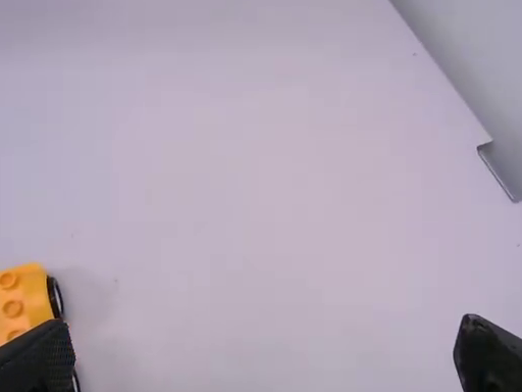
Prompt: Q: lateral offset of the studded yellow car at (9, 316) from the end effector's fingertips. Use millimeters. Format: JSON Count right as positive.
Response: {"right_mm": -132}

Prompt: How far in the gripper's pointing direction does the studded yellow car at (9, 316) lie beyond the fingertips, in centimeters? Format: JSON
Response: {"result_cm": 8.7}

